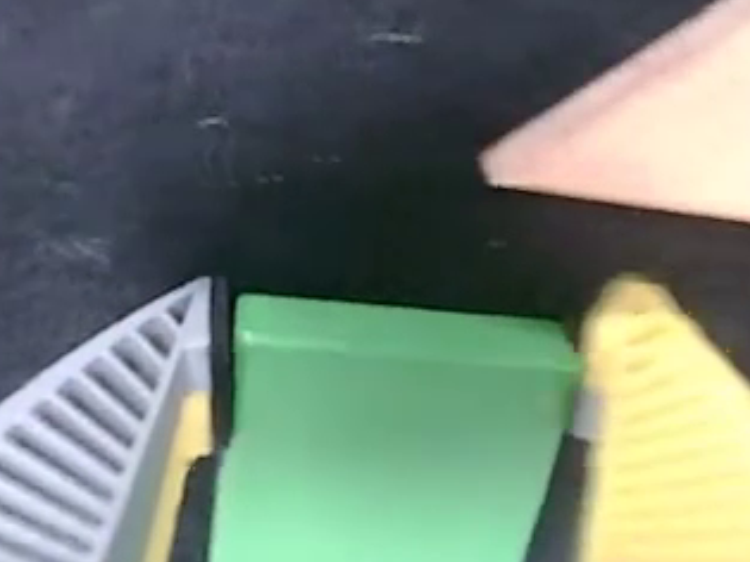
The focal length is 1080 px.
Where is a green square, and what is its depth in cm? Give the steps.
Location: (394, 446)
Endpoints: (231, 440), (551, 468)
Size in pixels = √((551 − 231)² + (468 − 440)²) = 321 px
Actual size ≈ 3.2 cm
Depth = focal length × actual size / size in pixels = 1080 × 3.2 / 321 = 10.8 cm
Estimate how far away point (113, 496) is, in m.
0.091
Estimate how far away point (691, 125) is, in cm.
10.2
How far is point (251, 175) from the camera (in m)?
0.104
